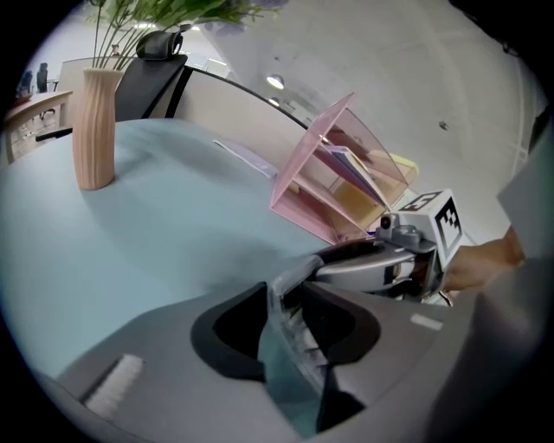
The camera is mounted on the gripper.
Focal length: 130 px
Pixel <326, 268> or pixel <374, 115>, which one's closer?

pixel <326, 268>

Estimate depth: pixel <320, 241>.

0.304 m

Pixel <181, 142> closer than 0.22 m to the lens? Write 1 for yes and 0 for no.

0

What's the camera depth reading for pixel <243, 214>?

0.214 m

How long would a straight line from pixel <161, 243> to pixel <181, 142> be?

0.325 m

Let me know the depth of pixel <194, 170>.

0.220 m

